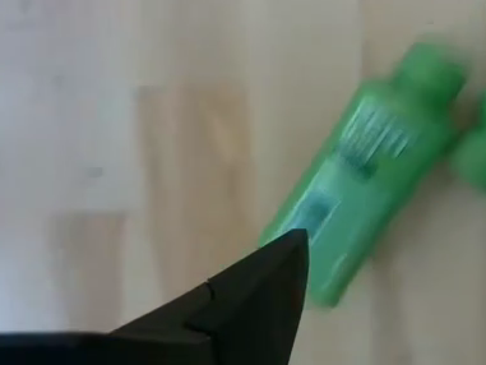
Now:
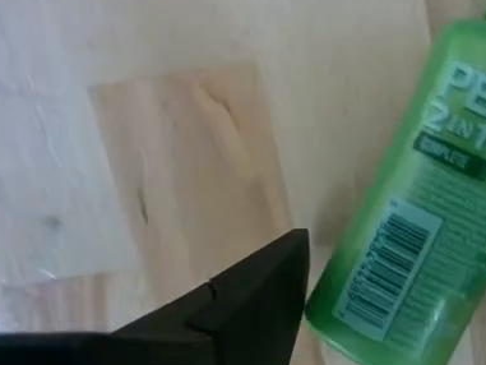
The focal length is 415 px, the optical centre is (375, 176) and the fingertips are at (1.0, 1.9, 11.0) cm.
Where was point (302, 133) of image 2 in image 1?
[269, 134]
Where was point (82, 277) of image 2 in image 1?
[108, 215]
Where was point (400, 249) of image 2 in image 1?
[314, 215]
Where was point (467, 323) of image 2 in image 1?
[357, 269]
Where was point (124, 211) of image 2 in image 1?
[143, 171]
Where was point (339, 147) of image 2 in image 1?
[292, 148]
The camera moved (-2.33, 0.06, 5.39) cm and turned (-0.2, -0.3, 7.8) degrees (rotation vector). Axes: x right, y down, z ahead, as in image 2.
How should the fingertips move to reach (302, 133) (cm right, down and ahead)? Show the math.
In image 1: (269, 134)
Lens distortion: small
Without the rotation = (269, 134) rotated by (0.2, 0.3, -7.8) degrees = (266, 147)
Shift in x = 266 - 302 = -36 px
Pixels from centre = 266 - 375 = -109 px
Depth = (focal length * move right - pixels from centre * move ahead) / shift = (415 * (-2.33) - (-109) * 5.39) / (-36) = (-966.95 - (-587.51)) / (-36) = -379.44 / (-36) = 10.5 cm
Right of the camera = (x - centre x) * depth / focal length = (302 - 375) * 10.5 / 415 = -1.8 cm
Down from the camera = (y - centre y) * depth / focal length = (133 - 176) * 10.5 / 415 = -1.1 cm
From the fingertips = (right, down, depth) - fingertips = (-1.8, -1.1, 10.5) - (1.0, 1.9, 11.0) = (-2.8, -3.0, -0.5) cm
If I closed now, would that point be between the fingertips? no
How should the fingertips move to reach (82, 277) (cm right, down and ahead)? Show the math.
In image 1: (108, 215)
Lens distortion: small
Without the rotation = (108, 215) rotated by (0.2, 0.3, -7.8) degrees = (119, 249)
Shift in x = 119 - 82 = 37 px
Pixels from centre = 119 - 375 = -256 px
Depth = (focal length * move right - pixels from centre * move ahead) / shift = (415 * (-2.33) - (-256) * 5.39) / 37 = (-966.95 - (-1379.84)) / 37 = 412.89 / 37 = 11.2 cm
Right of the camera = (x - centre x) * depth / focal length = (82 - 375) * 11.2 / 415 = -7.9 cm
Down from the camera = (y - centre y) * depth / focal length = (277 - 176) * 11.2 / 415 = 2.7 cm
From the fingertips = (right, down, depth) - fingertips = (-7.9, 2.7, 11.2) - (1.0, 1.9, 11.0) = (-8.9, 0.8, 0.2) cm
If I closed now, would that point be between the fingertips? no
